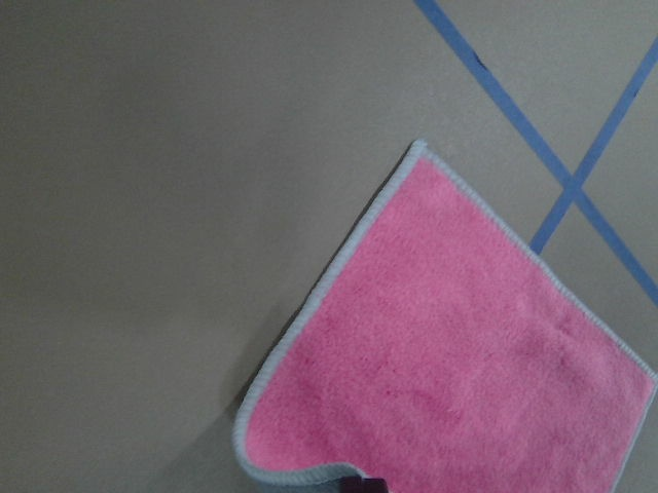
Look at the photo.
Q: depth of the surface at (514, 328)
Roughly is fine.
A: Its depth is about 27 cm.
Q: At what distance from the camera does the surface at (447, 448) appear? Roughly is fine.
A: The surface at (447, 448) sits about 25 cm away.
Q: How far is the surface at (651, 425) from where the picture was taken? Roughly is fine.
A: Roughly 32 cm.
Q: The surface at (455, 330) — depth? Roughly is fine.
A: Estimated at 25 cm.
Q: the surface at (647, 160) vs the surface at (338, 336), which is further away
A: The surface at (647, 160) is further away.
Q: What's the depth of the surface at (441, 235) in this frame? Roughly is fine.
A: I'd estimate 25 cm.
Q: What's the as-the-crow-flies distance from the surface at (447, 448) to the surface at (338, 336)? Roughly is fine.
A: roughly 9 cm
